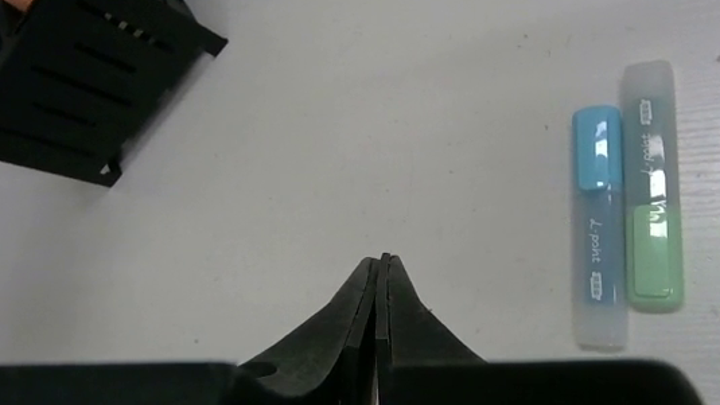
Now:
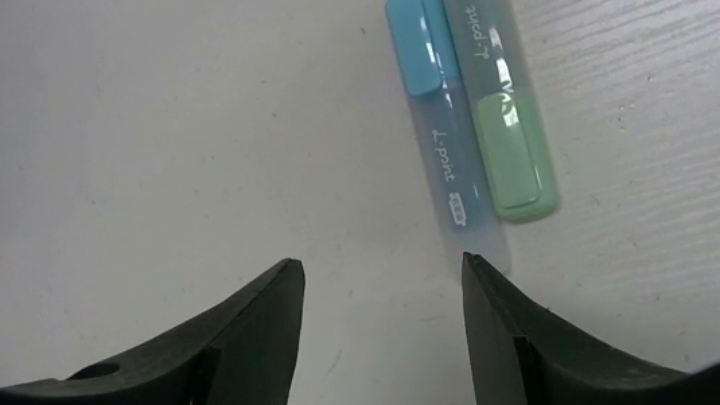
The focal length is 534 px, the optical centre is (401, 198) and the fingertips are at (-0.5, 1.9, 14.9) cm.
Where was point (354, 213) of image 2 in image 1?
[500, 267]
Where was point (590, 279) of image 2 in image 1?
[694, 373]
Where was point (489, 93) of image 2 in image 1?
[645, 203]
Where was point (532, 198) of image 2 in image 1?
[662, 294]
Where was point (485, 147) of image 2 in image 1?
[632, 243]
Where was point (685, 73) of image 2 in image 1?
out of view
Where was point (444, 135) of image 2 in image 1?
[599, 225]
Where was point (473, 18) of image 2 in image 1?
[646, 143]
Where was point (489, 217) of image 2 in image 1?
[620, 299]
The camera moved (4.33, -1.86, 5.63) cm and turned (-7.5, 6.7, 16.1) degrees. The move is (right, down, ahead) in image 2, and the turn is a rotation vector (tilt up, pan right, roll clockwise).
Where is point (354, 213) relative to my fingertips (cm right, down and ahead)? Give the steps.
Match in image 1: (500, 267)
Lens distortion: small
Corrected for the turn = (500, 267) rotated by (7.5, -6.7, -16.1) degrees = (442, 176)
Shift in x = 442 - 354 = 88 px
Pixels from centre = 442 - 401 = 41 px
Depth = (focal length * move right - pixels from centre * move ahead) / shift = (534 * 4.33 - 41 * 5.63) / 88 = (2312.22 - 230.83) / 88 = 2081.39 / 88 = 23.7 cm
Right of the camera = (x - centre x) * depth / focal length = (354 - 401) * 23.7 / 534 = -2.1 cm
Down from the camera = (y - centre y) * depth / focal length = (213 - 198) * 23.7 / 534 = 0.7 cm
Offset = (right, down, depth) - fingertips = (-2.1, 0.7, 23.7) - (-0.5, 1.9, 14.9) = (-1.6, -1.2, 8.8) cm
If I closed now, would that point be between the fingertips? no
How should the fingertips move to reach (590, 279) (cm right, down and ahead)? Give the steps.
Match in image 1: (694, 373)
Lens distortion: small
Corrected for the turn = (694, 373) rotated by (7.5, -6.7, -16.1) degrees = (636, 220)
Shift in y = 220 - 279 = -59 px
Pixels from centre = 220 - 198 = 22 px
Depth = (focal length * move down - pixels from centre * move ahead) / shift = (534 * (-1.86) - 22 * 5.63) / (-59) = (-993.24 - 123.86) / (-59) = -1117.1 / (-59) = 18.9 cm
Right of the camera = (x - centre x) * depth / focal length = (590 - 401) * 18.9 / 534 = 6.7 cm
Down from the camera = (y - centre y) * depth / focal length = (279 - 198) * 18.9 / 534 = 2.9 cm
Offset = (right, down, depth) - fingertips = (6.7, 2.9, 18.9) - (-0.5, 1.9, 14.9) = (7.2, 1.0, 4.0) cm
If I closed now, would that point be between the fingertips? no
